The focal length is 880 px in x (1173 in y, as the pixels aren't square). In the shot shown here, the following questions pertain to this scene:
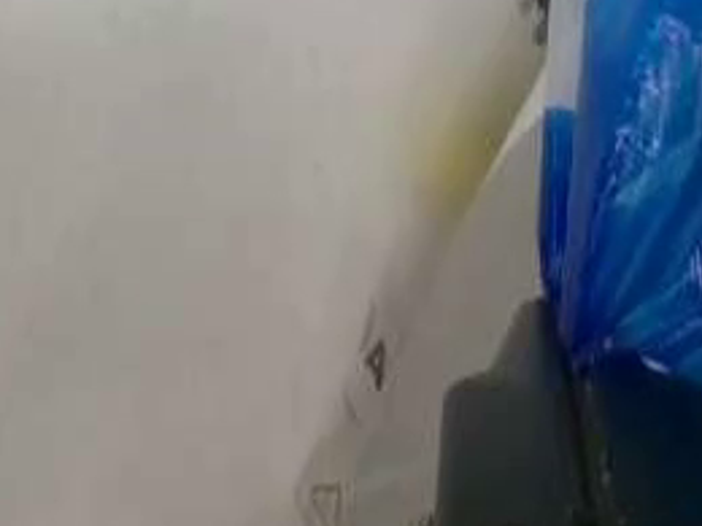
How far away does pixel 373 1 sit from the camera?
33.6cm

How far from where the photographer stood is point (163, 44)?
33.3cm

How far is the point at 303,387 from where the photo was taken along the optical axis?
16.41 inches

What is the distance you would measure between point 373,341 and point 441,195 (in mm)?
64

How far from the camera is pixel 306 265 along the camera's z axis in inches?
15.19

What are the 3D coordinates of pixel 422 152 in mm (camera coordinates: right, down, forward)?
(31, -34, 367)

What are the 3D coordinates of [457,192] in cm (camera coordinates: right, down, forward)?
(4.7, -2.2, 38.0)

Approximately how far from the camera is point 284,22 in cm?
33.5

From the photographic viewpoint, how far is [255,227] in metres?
0.374

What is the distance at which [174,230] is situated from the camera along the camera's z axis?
36.9 cm

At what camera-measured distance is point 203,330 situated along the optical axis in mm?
394

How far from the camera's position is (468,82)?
35.6 centimetres

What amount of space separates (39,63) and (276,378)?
143mm

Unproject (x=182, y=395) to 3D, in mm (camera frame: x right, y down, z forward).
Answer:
(-74, 45, 409)
